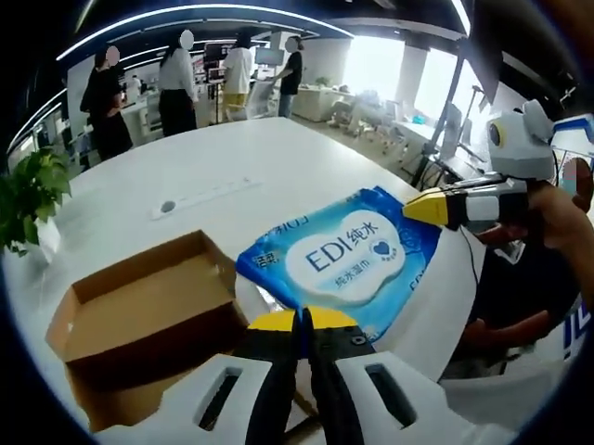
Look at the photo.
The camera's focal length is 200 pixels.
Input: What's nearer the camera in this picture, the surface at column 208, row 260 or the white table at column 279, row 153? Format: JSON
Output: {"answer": "surface at column 208, row 260"}
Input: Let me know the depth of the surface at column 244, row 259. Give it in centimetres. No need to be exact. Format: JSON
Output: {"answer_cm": 13}
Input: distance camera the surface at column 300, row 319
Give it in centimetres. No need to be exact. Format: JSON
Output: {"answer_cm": 11}
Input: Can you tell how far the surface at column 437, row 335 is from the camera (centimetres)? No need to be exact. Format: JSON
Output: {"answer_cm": 24}
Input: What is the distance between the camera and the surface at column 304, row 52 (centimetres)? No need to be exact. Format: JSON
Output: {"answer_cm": 421}
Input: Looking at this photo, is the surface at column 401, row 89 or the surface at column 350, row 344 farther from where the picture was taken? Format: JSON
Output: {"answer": "surface at column 401, row 89"}
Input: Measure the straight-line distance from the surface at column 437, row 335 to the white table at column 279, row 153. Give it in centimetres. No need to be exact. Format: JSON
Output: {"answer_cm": 66}
